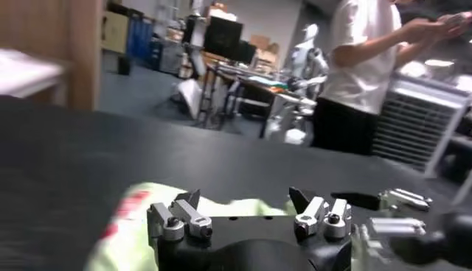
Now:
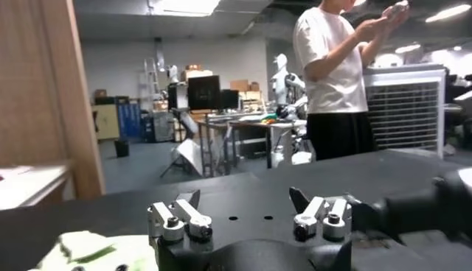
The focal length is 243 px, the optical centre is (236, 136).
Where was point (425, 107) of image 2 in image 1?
[432, 129]
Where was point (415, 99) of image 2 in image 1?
[427, 119]
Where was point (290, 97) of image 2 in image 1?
[307, 73]
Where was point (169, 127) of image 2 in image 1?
[177, 61]
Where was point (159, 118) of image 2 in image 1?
[169, 48]
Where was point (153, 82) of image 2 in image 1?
[173, 7]
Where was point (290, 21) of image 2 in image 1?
out of view
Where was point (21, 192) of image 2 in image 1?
[12, 80]
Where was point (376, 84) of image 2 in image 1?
[398, 90]
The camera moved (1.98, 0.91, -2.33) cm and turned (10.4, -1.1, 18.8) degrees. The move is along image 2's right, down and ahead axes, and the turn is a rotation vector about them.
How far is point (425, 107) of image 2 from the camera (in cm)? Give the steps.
In image 1: (432, 129)
Lens distortion: small
With the camera's turn undone = (432, 129) rotated by (-10.4, 1.1, -18.8) degrees = (432, 109)
Shift in x = 432 - 425 = 7 px, too small to triangulate
Depth: about 128.9 cm
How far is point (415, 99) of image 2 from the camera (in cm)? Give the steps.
In image 1: (427, 119)
Lens distortion: small
With the camera's turn undone = (427, 119) rotated by (-10.4, 1.1, -18.8) degrees = (422, 101)
Shift in x = 422 - 415 = 7 px, too small to triangulate
Depth: about 128.3 cm
